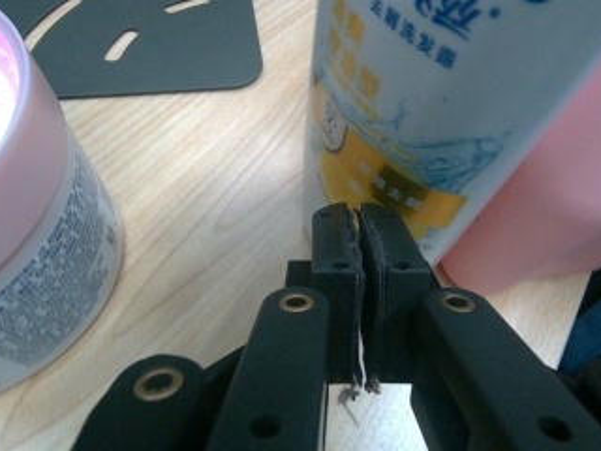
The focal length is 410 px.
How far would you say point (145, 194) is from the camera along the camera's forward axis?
159 mm

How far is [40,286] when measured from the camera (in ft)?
0.339

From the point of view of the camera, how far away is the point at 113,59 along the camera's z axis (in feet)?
0.639

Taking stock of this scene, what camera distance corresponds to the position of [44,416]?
0.390 ft

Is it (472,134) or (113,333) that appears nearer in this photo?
(472,134)

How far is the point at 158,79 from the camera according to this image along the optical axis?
189 mm

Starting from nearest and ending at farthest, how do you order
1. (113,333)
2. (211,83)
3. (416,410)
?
(416,410)
(113,333)
(211,83)

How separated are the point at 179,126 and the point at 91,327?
0.293 ft

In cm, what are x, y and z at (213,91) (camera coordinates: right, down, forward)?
(-4.0, -6.2, 19.0)

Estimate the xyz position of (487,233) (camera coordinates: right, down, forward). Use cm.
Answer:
(5.9, 0.3, 12.7)

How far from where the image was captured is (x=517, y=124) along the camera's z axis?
81 mm

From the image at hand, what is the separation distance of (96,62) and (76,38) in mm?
22

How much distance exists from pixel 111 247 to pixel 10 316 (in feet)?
0.123

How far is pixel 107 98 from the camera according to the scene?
0.601 feet

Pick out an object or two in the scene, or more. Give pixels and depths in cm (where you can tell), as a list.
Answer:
- white bottle [416,104]
- jar [2,217]: 8.6 cm

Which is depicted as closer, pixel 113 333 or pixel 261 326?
pixel 261 326

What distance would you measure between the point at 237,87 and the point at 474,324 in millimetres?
160

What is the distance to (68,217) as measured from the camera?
0.106 meters
